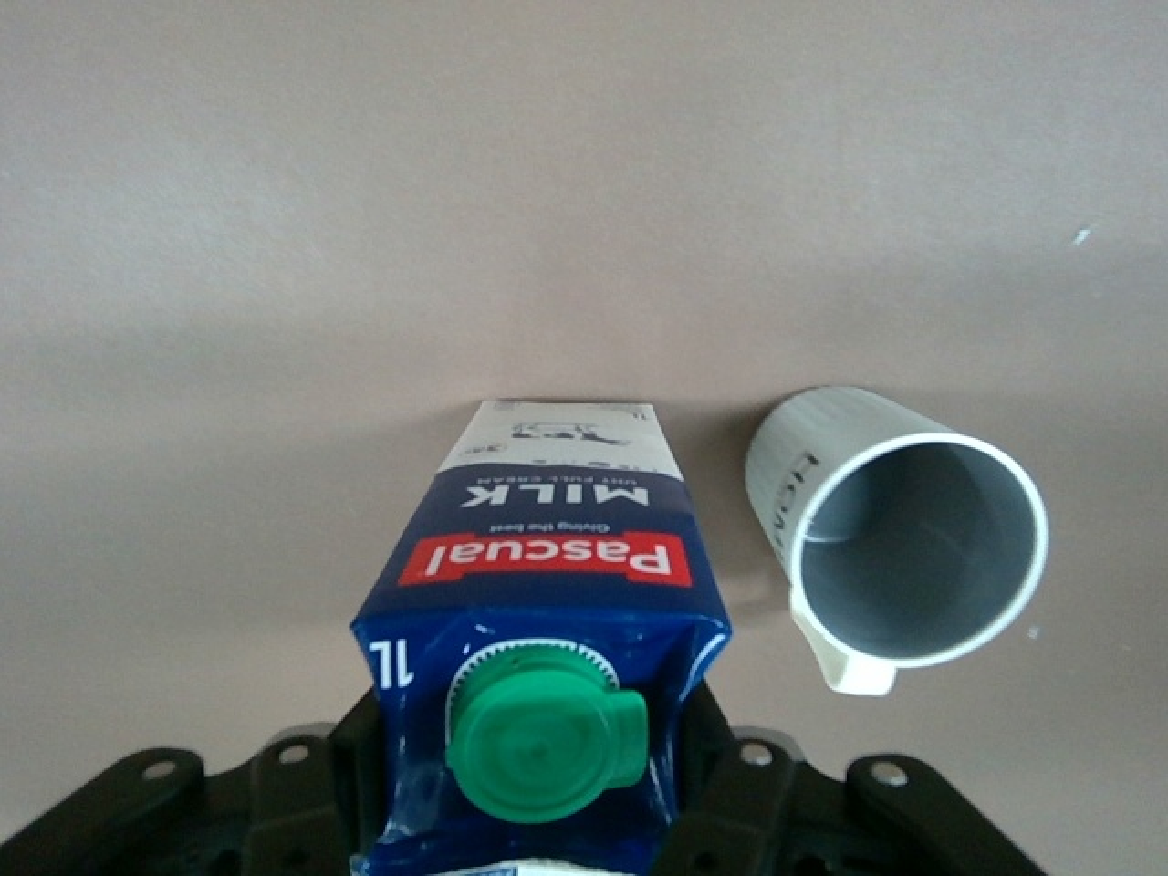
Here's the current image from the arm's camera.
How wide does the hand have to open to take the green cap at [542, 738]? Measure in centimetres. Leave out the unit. 3.4
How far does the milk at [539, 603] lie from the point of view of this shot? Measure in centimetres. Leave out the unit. 12.4
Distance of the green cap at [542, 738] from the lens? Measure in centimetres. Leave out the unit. 11.7
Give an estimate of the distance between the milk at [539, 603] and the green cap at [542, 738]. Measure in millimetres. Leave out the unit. 22
